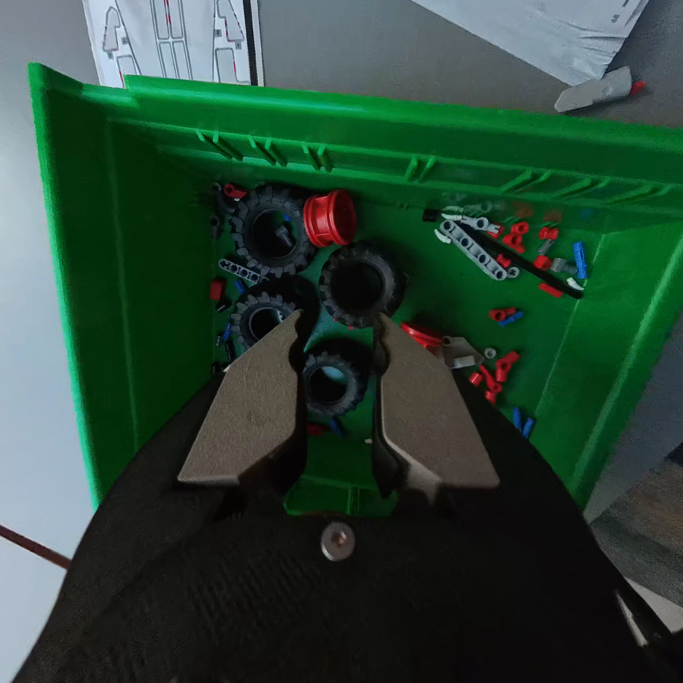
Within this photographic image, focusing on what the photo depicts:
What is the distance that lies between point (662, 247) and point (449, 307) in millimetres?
109

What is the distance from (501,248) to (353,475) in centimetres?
18.7

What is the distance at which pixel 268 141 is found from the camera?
0.122 metres

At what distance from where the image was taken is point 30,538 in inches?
12.69

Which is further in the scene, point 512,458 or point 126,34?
point 126,34

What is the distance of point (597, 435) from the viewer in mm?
173

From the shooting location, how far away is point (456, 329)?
0.210 meters

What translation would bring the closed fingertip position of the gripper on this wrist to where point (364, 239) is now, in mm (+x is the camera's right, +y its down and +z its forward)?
(16, -55, 46)

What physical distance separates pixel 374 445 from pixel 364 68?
0.711 ft

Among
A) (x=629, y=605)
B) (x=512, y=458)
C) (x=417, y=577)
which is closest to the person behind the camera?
(x=417, y=577)

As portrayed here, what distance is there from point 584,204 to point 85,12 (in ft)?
1.029

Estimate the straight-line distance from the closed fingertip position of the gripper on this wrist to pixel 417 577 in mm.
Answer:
120

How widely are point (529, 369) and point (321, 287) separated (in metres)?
0.165

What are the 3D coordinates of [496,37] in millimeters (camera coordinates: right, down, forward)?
(88, -172, 162)

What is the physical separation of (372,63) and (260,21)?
2.83 inches

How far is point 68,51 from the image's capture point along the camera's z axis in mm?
186

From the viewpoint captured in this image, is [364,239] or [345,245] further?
[364,239]

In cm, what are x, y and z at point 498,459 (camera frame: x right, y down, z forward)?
(3.7, 2.8, 6.8)

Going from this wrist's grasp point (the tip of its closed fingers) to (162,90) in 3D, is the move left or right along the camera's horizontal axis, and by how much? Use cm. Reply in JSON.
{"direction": "left", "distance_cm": 6.1}

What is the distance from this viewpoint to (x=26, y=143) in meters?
0.205

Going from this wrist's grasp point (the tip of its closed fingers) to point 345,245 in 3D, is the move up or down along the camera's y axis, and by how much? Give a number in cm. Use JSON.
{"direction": "up", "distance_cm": 4.5}

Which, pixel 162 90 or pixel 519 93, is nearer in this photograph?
pixel 162 90

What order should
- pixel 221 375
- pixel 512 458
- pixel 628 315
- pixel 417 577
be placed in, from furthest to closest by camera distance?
1. pixel 628 315
2. pixel 221 375
3. pixel 512 458
4. pixel 417 577

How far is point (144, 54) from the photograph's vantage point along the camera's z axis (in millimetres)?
182

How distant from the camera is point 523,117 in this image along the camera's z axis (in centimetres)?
9.1

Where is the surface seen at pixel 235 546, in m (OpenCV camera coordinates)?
(-0.018, 0.035, 0.049)

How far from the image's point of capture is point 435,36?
0.545ft
